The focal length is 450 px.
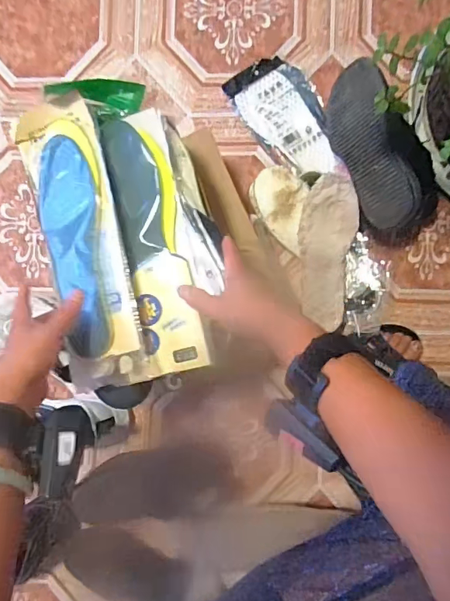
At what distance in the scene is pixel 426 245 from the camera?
72.7 centimetres

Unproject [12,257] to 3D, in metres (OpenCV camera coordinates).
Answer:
(-0.356, -0.072, 0.749)

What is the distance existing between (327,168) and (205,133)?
0.685 ft

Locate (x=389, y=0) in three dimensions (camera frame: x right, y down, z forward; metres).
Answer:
(0.269, -0.492, 0.735)

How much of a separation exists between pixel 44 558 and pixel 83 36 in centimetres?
86.3

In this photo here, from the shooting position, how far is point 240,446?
2.441 feet

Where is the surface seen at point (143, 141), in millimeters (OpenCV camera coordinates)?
(-87, -171, 483)

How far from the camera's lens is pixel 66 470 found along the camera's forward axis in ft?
2.382

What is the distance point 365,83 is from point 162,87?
1.064ft

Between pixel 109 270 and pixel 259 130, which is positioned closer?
pixel 109 270

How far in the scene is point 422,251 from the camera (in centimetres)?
72.7

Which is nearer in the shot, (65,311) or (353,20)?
(65,311)

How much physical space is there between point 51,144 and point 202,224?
18.3cm

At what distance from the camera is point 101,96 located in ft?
1.589

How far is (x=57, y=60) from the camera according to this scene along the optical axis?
75.2 cm

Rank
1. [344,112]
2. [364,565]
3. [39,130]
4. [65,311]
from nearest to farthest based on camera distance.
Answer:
1. [364,565]
2. [65,311]
3. [39,130]
4. [344,112]

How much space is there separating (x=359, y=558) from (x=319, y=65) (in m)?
0.701

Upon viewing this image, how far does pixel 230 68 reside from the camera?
2.433 feet

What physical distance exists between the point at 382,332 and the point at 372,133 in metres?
0.300

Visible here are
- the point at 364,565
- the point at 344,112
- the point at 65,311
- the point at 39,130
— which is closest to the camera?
the point at 364,565

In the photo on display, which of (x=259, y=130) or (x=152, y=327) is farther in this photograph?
(x=259, y=130)

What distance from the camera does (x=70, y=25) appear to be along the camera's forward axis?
750 mm

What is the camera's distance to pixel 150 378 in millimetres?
481
